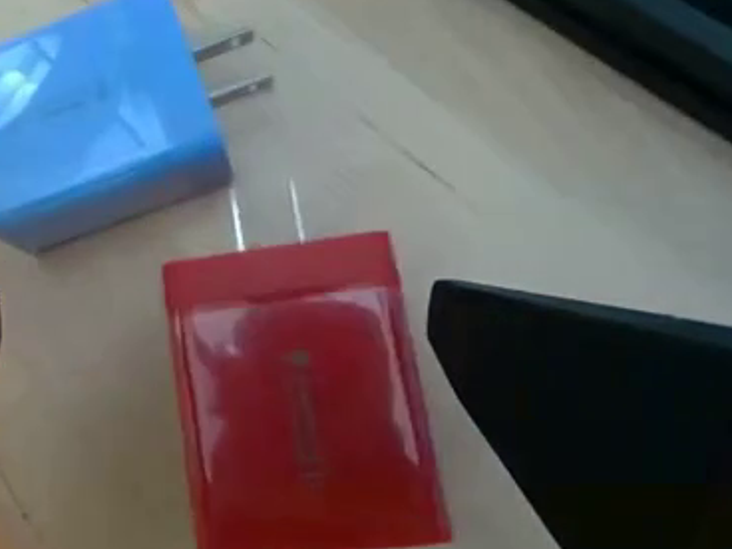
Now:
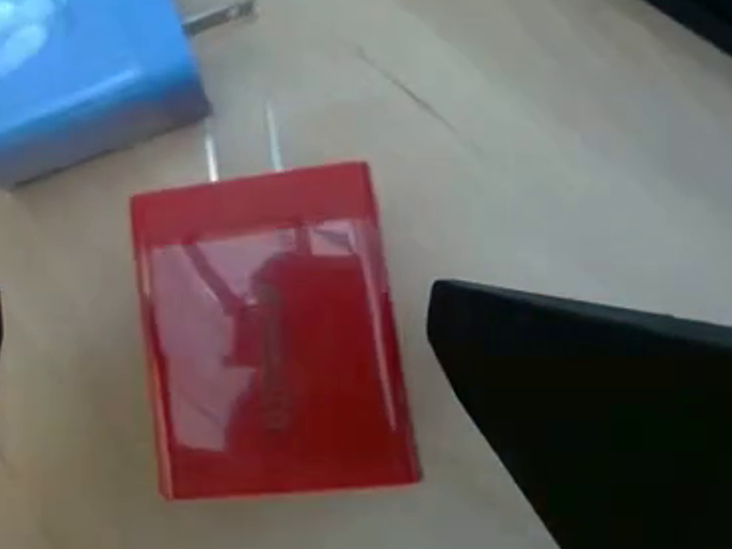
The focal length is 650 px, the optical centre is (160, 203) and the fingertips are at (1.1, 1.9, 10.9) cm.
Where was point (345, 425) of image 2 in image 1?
[376, 485]
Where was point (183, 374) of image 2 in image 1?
[217, 435]
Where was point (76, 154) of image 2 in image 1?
[103, 221]
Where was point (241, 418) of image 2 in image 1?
[274, 478]
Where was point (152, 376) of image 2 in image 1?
[187, 437]
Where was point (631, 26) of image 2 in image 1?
[626, 107]
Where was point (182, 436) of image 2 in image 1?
[216, 496]
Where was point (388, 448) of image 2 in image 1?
[418, 507]
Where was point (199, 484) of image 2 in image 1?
[235, 545]
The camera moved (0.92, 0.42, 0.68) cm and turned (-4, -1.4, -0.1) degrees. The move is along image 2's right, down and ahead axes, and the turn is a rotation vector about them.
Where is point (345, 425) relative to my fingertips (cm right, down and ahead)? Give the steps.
Same point in image 1: (376, 485)
Lens distortion: small
Without the rotation = (376, 485) rotated by (4, 1.4, 0.1) degrees = (387, 435)
Disparity in x = 387 − 345 = 42 px
Pixels from centre = 387 − 160 = 227 px
Depth = (focal length × move right − pixels from centre × move ahead) ÷ disparity = (650 × 0.92 − 227 × 0.68) ÷ 42 = (598 − 154.36) ÷ 42 = 443.64 ÷ 42 = 10.6 cm
Right of the camera = (x − centre x) × depth ÷ focal length = (345 − 160) × 10.6 ÷ 650 = 3.0 cm
Down from the camera = (y − centre y) × depth ÷ focal length = (425 − 203) × 10.6 ÷ 650 = 3.6 cm
Offset = (right, down, depth) − fingertips = (3.0, 3.6, 10.6) − (1.1, 1.9, 10.9) = (1.9, 1.7, -0.3) cm
Would closing now pinch that exact spot? maybe
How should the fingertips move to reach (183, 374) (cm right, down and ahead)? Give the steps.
Same point in image 1: (217, 435)
Lens distortion: small
Without the rotation = (217, 435) rotated by (4, 1.4, 0.1) degrees = (231, 386)
Disparity in x = 231 − 183 = 48 px
Pixels from centre = 231 − 160 = 71 px
Depth = (focal length × move right − pixels from centre × move ahead) ÷ disparity = (650 × 0.92 − 71 × 0.68) ÷ 48 = (598 − 48.28) ÷ 48 = 549.72 ÷ 48 = 11.5 cm
Right of the camera = (x − centre x) × depth ÷ focal length = (183 − 160) × 11.5 ÷ 650 = 0.4 cm
Down from the camera = (y − centre y) × depth ÷ focal length = (374 − 203) × 11.5 ÷ 650 = 3.0 cm
Offset = (right, down, depth) − fingertips = (0.4, 3.0, 11.5) − (1.1, 1.9, 10.9) = (-0.7, 1.1, 0.6) cm
Would closing now pinch that exact spot? maybe
